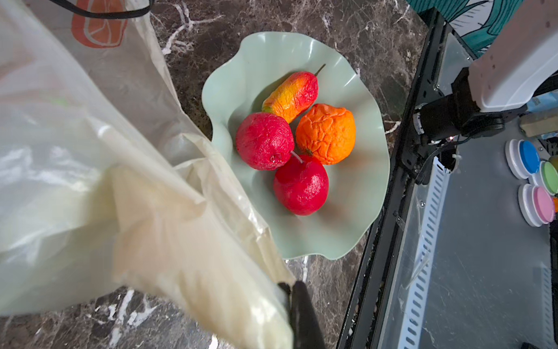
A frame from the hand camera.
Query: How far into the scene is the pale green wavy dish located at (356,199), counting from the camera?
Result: about 31.8 cm
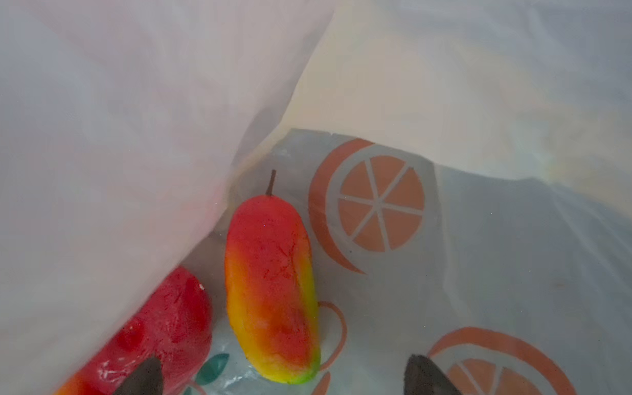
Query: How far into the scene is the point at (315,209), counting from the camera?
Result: about 21.1 cm
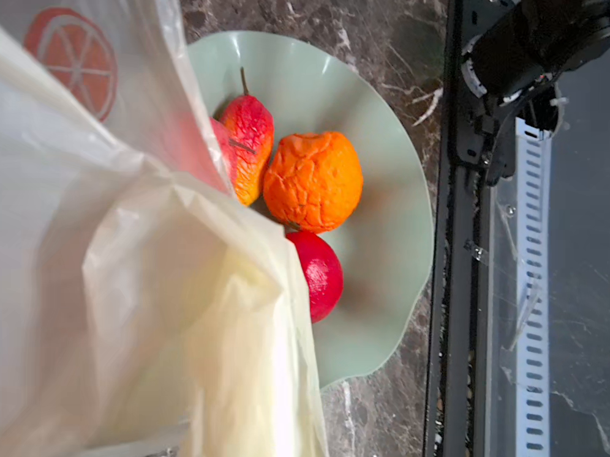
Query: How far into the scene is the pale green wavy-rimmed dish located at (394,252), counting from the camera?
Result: about 29.9 cm
